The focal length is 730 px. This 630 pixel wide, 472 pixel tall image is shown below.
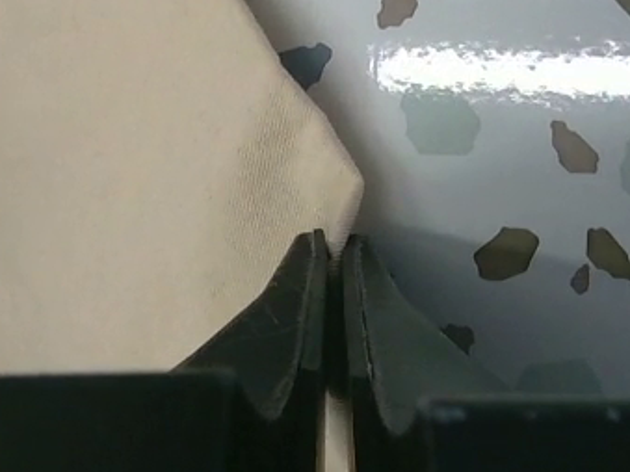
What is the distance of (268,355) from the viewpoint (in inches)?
3.39

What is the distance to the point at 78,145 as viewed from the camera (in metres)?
0.218

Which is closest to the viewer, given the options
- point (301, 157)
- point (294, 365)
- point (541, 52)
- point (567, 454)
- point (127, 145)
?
point (567, 454)

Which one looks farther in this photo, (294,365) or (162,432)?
(294,365)

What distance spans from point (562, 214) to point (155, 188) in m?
0.110

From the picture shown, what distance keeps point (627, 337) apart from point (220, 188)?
95mm

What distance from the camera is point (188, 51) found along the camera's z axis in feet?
0.569

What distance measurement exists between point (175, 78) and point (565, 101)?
0.100m

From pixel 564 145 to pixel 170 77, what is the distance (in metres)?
0.102

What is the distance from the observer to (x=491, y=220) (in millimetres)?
130

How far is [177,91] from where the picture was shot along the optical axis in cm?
17.9

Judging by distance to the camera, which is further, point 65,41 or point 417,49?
point 65,41

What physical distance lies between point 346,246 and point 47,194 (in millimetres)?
137

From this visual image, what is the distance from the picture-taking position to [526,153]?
0.402ft

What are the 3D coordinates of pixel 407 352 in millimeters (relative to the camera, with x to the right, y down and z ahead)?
(11, 13, 87)

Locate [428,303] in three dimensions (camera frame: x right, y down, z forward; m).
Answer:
(0.022, 0.013, 0.144)

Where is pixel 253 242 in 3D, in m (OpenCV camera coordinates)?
(-0.014, 0.001, 0.166)

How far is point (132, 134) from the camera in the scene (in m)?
0.196

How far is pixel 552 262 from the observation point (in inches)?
4.85

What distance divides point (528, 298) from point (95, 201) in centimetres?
13.5

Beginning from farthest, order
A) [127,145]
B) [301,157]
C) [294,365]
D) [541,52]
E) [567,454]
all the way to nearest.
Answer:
1. [127,145]
2. [301,157]
3. [541,52]
4. [294,365]
5. [567,454]

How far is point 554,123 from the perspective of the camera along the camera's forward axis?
0.118 m

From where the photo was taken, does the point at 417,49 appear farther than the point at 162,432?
Yes
